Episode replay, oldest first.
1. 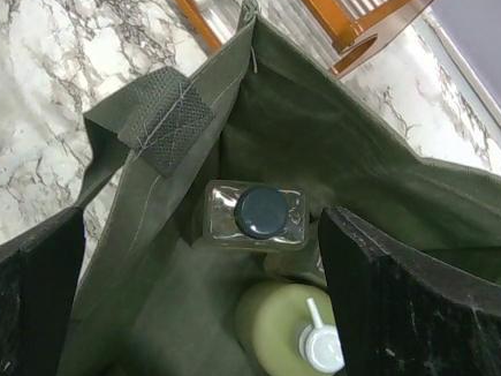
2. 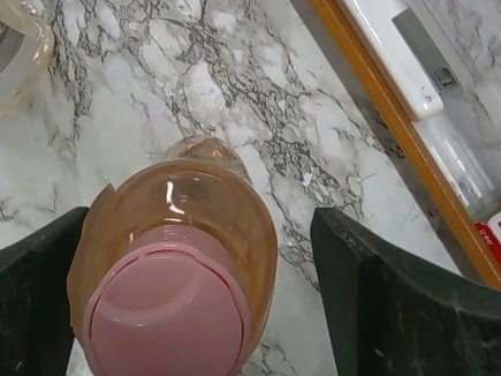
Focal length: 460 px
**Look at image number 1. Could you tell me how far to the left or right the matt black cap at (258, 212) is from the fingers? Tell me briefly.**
Probably 3 centimetres to the right.

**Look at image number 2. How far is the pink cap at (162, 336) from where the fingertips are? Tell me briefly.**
roughly 7 centimetres

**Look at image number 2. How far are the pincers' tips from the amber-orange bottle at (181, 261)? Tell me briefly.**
Around 7 centimetres to the amber-orange bottle at (181, 261).

